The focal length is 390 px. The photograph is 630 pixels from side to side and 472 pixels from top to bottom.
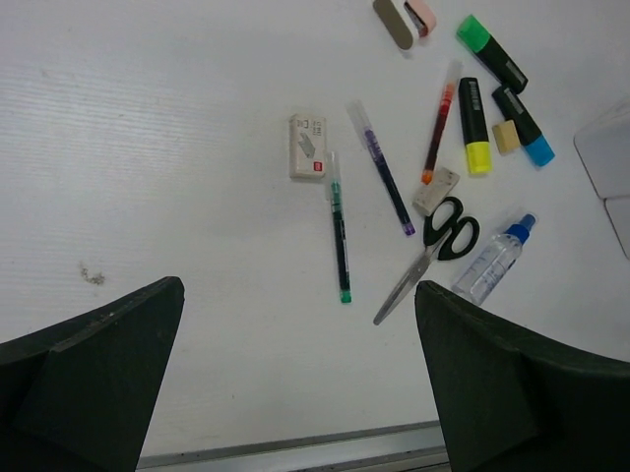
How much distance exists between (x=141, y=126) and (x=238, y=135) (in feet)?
0.257

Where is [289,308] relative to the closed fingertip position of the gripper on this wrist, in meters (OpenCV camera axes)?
(-0.013, 0.042, 0.193)

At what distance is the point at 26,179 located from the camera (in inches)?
10.97

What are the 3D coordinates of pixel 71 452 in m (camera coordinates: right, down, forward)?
(-0.052, 0.046, 0.083)

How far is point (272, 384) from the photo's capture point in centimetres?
33.4

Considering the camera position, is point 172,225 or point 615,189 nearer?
point 172,225

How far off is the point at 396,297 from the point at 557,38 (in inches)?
15.61

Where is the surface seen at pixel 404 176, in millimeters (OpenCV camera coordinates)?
(94, -66, 390)

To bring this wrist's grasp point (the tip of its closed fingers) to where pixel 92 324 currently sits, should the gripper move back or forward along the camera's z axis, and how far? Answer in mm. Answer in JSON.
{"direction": "back", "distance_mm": 54}

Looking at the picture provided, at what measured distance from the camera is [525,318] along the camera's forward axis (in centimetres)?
43.8

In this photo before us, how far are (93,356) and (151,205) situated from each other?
237mm

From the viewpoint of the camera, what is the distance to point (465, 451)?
0.333 feet

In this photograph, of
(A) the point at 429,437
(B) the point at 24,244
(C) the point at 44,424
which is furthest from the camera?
(A) the point at 429,437

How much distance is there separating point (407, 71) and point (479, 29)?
10.0 cm

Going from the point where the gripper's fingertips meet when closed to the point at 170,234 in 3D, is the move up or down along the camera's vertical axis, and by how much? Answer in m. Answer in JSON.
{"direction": "up", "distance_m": 0.023}

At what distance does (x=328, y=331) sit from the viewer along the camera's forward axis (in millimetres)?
354

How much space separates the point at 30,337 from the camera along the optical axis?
87 mm

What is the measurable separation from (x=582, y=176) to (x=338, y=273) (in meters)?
0.358

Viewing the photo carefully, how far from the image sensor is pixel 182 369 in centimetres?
31.0

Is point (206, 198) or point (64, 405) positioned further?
point (206, 198)

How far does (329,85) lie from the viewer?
366mm

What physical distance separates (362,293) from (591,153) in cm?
35.0

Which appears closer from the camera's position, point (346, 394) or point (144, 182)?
point (144, 182)

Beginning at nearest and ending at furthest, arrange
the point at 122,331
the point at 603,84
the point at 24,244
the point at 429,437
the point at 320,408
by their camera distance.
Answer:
the point at 122,331, the point at 24,244, the point at 320,408, the point at 429,437, the point at 603,84

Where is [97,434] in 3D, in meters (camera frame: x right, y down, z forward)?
(-0.052, 0.047, 0.092)

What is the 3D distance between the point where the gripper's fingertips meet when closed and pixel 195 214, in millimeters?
196

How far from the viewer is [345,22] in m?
0.376
